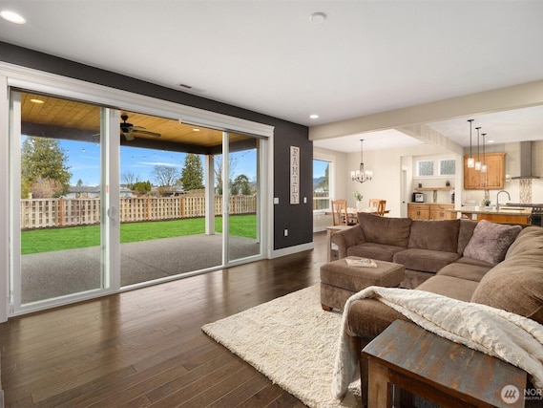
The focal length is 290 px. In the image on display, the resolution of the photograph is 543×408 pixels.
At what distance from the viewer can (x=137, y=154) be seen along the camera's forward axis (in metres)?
8.40

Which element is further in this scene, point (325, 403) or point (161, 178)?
point (161, 178)

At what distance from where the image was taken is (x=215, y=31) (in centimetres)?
254

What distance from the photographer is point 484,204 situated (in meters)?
6.27

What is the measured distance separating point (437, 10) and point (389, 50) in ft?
2.08

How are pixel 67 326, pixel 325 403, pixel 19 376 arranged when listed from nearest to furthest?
pixel 325 403 → pixel 19 376 → pixel 67 326

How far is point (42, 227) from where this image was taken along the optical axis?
3191 mm

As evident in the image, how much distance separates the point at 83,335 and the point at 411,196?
9482 mm

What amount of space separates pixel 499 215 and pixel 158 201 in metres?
9.21

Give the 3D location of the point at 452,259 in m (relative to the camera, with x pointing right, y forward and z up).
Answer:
(2.12, 3.29, -0.65)

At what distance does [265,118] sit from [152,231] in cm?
559

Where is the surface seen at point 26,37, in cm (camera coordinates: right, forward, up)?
(-223, 273, 151)

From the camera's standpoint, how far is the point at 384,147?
29.3 feet

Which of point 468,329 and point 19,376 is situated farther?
point 19,376

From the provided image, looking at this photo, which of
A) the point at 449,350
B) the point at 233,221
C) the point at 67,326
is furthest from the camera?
the point at 233,221

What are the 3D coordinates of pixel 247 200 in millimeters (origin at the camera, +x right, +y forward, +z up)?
(-420, 5198, 69)

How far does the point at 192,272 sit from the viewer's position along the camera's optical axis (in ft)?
14.5

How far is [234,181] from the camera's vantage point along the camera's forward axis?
4957mm

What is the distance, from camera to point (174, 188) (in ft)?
32.3

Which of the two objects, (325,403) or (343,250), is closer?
(325,403)

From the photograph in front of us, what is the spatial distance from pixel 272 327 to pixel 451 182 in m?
8.63

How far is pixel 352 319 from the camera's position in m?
1.54

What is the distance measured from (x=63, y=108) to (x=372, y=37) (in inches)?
132
